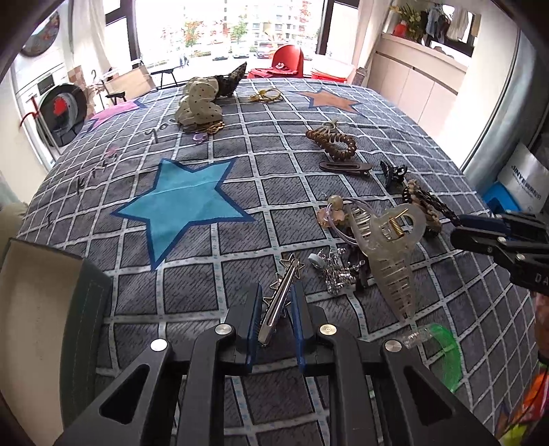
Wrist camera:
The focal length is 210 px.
> What's the z-distance of the point at (x=250, y=216) from the camera?
about 168 mm
> which is nearer, the point at (x=368, y=360) or the point at (x=288, y=75)
the point at (x=368, y=360)
> So how far is the point at (x=353, y=105) from the point at (x=419, y=217)?
about 344 mm
> Camera distance of the point at (x=215, y=342)?
about 66 mm
